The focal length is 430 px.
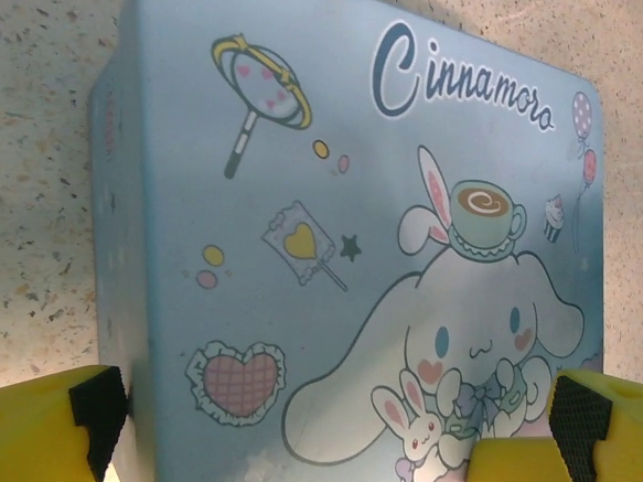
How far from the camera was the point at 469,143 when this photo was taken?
116mm

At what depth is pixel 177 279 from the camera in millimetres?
72

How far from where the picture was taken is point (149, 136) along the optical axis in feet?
0.222

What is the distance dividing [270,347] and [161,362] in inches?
0.77

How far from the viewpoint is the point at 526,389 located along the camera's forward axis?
0.440 feet

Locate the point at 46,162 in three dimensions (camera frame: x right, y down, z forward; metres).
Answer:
(-0.080, -0.023, 0.124)

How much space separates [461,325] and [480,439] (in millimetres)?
33

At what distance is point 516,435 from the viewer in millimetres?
132

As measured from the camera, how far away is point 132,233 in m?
0.079

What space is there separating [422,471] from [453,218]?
65 millimetres

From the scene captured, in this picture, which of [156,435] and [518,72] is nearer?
[156,435]

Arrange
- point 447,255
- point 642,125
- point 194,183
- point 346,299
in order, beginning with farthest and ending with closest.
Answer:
point 642,125 → point 447,255 → point 346,299 → point 194,183

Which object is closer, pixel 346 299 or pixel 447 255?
pixel 346 299

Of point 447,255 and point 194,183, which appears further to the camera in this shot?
point 447,255

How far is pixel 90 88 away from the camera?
5.06 inches

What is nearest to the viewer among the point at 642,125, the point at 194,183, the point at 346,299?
the point at 194,183

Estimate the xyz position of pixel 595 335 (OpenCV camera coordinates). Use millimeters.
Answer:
(103, 36, 160)

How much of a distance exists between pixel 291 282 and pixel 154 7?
53mm

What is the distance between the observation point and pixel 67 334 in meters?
0.128

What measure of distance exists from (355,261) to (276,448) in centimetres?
4.1

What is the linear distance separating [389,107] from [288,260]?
4.4 cm

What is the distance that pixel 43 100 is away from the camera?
12.3 centimetres

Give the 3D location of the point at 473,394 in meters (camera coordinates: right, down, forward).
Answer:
(0.043, 0.043, 0.120)
